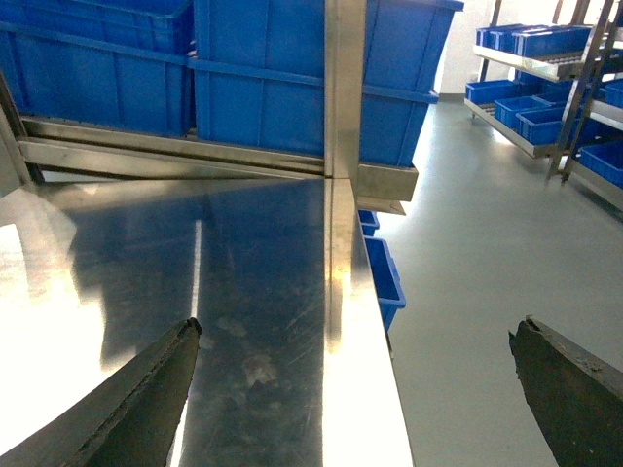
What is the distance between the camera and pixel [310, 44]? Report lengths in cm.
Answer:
70.7
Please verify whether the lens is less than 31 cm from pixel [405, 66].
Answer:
nope
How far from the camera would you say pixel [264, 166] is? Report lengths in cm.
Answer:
78.9
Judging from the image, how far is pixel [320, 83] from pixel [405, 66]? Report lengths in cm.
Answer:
16.2
